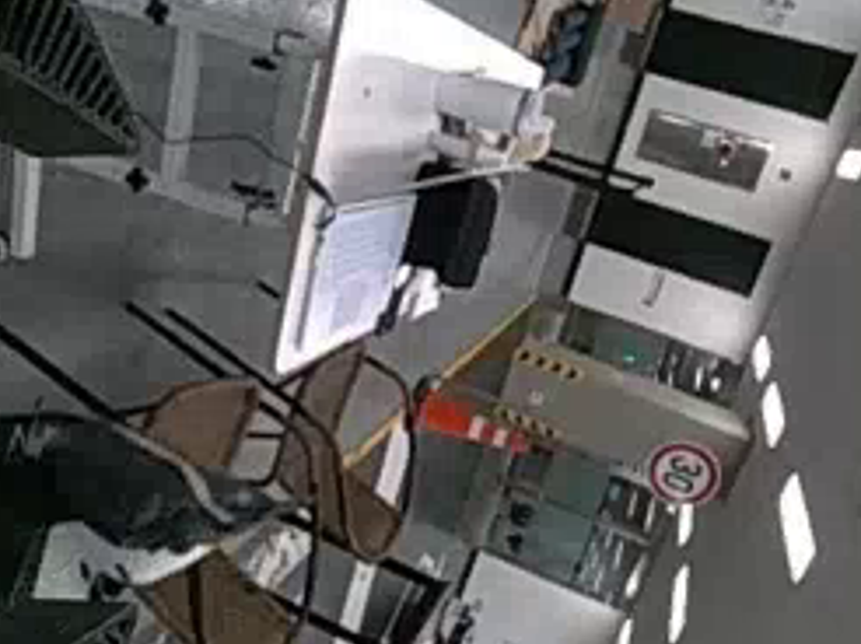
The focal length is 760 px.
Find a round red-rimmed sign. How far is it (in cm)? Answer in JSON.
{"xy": [684, 477], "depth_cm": 482.9}
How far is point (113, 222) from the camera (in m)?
1.768
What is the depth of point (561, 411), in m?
8.191
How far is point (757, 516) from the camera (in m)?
6.361
